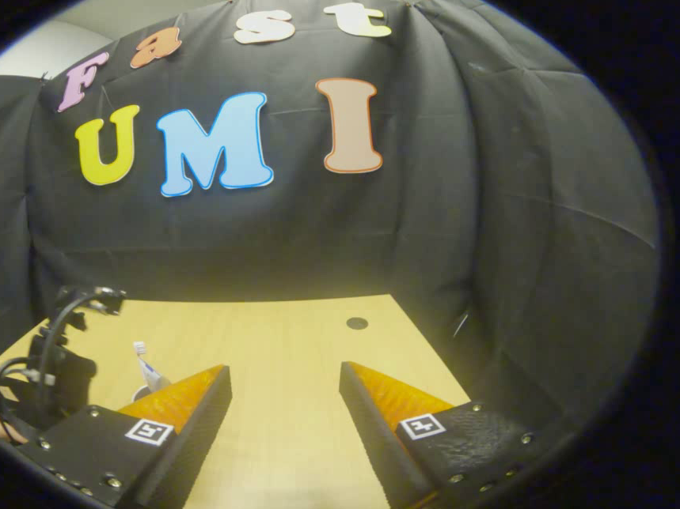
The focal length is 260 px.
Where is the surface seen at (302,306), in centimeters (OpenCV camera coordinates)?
(-9.7, 15.5, 64.9)

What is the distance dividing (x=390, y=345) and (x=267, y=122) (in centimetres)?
67.4

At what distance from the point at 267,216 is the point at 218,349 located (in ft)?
1.309

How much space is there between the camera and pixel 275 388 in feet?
1.147

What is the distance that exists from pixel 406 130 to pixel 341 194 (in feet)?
0.917

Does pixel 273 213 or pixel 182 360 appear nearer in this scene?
pixel 182 360

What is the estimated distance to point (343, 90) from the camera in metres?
0.539

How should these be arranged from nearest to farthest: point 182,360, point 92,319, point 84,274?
point 182,360 → point 92,319 → point 84,274

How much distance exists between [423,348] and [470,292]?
12.38 inches

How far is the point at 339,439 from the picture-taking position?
0.257 m

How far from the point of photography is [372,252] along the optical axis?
27.88 inches

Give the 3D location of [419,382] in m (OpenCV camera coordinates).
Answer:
(0.151, 0.244, 0.372)

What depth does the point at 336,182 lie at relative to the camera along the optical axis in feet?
2.078

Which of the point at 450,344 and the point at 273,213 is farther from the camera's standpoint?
the point at 450,344

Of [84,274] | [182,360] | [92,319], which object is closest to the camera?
[182,360]

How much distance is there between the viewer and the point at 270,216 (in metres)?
0.642

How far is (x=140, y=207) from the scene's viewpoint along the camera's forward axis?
0.608m

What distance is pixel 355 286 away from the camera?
29.00 inches

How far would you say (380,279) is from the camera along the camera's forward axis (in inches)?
29.03

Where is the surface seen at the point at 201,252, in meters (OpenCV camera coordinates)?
(-0.401, -0.008, 0.660)

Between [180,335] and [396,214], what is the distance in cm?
64.4

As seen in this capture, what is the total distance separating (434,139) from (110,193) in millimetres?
1029

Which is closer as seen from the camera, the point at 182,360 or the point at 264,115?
the point at 182,360
